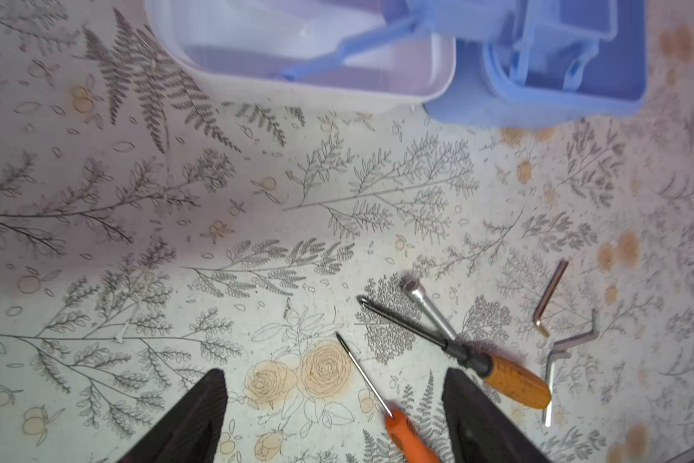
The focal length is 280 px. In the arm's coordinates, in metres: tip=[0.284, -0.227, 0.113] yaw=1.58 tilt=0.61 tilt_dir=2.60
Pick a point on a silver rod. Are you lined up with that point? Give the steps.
Silver rod: at (341, 340)
Going straight down, the gripper lands at: (281, 308)
Offset right in the image ≈ 0.042 m
Offset up in the image ≈ -0.024 m
Image right, in the arm's axes = (cos(yaw), sin(yaw)) = (cos(1.58), sin(1.58)) = (-0.009, 1.000)
Image up, in the arm's axes = (-sin(yaw), cos(yaw)) = (-1.000, -0.009)
Move = offset right * image right + offset up * image up = 0.042 * (-0.009, 1.000) + (-0.024) * (-1.000, -0.009) = (0.024, 0.042) m
Target = tip + move = (0.284, -0.227) + (0.024, 0.042) = (0.308, -0.185) m
Distance to move = sqrt(0.024^2 + 0.042^2) = 0.048 m
Lined up (within 0.02 m)? 0.048 >= 0.02, so no
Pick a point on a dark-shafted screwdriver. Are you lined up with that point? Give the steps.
Dark-shafted screwdriver: at (501, 374)
Going straight down, the gripper lands at: (281, 308)
Offset right in the image ≈ 0.171 m
Offset up in the image ≈ -0.060 m
Image right, in the arm's axes = (cos(yaw), sin(yaw)) = (cos(1.58), sin(1.58)) = (-0.009, 1.000)
Image up, in the arm's axes = (-sin(yaw), cos(yaw)) = (-1.000, -0.009)
Move = offset right * image right + offset up * image up = 0.171 * (-0.009, 1.000) + (-0.060) * (-1.000, -0.009) = (0.058, 0.172) m
Target = tip + move = (0.284, -0.227) + (0.058, 0.172) = (0.342, -0.055) m
Distance to move = sqrt(0.058^2 + 0.172^2) = 0.182 m
Lined up (within 0.02 m)? 0.182 >= 0.02, so no
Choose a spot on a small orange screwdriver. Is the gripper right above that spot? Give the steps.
Small orange screwdriver: at (403, 434)
Going straight down, the gripper lands at: (281, 308)
Offset right in the image ≈ 0.089 m
Offset up in the image ≈ -0.094 m
Image right, in the arm's axes = (cos(yaw), sin(yaw)) = (cos(1.58), sin(1.58)) = (-0.009, 1.000)
Image up, in the arm's axes = (-sin(yaw), cos(yaw)) = (-1.000, -0.009)
Move = offset right * image right + offset up * image up = 0.089 * (-0.009, 1.000) + (-0.094) * (-1.000, -0.009) = (0.093, 0.090) m
Target = tip + move = (0.284, -0.227) + (0.093, 0.090) = (0.377, -0.137) m
Distance to move = sqrt(0.093^2 + 0.090^2) = 0.129 m
Lined up (within 0.02 m)? 0.129 >= 0.02, so no
